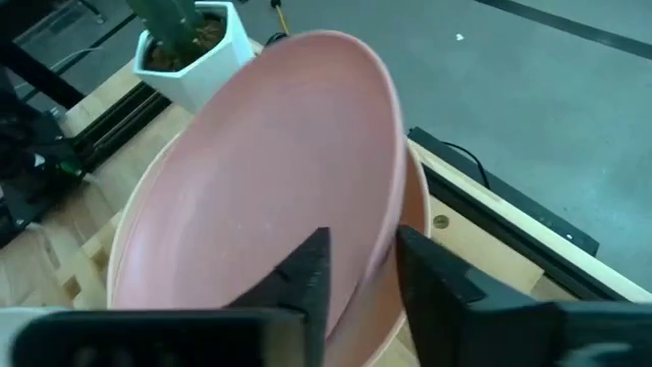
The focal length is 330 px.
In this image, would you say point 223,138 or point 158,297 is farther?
point 223,138

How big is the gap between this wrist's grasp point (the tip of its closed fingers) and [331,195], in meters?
0.047

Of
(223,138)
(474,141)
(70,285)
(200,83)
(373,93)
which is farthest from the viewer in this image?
(474,141)

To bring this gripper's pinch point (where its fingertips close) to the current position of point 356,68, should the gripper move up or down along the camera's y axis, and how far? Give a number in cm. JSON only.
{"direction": "up", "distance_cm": 7.5}

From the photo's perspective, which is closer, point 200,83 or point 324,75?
point 324,75

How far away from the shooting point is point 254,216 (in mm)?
187

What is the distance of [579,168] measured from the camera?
119.7cm

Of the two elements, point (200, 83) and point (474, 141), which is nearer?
point (200, 83)

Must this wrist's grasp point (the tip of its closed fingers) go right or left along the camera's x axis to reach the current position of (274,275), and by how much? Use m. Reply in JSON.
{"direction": "left", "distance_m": 0.023}

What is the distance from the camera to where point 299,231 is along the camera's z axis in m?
0.162

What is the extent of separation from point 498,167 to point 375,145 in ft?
4.243

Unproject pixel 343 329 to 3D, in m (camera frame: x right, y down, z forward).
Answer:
(0.003, 0.043, 0.098)

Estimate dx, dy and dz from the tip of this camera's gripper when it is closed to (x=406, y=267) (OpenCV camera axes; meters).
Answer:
(0.009, 0.004, -0.020)

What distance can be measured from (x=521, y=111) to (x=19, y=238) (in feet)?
5.121

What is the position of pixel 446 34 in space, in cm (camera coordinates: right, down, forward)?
(56.7, -74.8, 163.7)

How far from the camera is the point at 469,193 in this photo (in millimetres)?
360

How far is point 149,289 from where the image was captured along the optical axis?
0.640 ft

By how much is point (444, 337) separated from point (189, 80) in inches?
14.88

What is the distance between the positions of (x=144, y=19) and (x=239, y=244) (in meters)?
0.307

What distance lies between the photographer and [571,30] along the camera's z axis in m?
1.472

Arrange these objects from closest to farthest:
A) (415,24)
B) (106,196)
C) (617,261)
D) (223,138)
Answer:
1. (223,138)
2. (106,196)
3. (617,261)
4. (415,24)

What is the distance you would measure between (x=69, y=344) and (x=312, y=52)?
175 mm

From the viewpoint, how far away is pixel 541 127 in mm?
1299

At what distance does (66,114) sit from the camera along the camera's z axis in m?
0.604

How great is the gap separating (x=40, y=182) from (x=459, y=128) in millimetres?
1339

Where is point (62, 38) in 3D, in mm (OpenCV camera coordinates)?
(-1969, -1070, 2397)

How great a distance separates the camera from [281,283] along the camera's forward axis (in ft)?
0.221
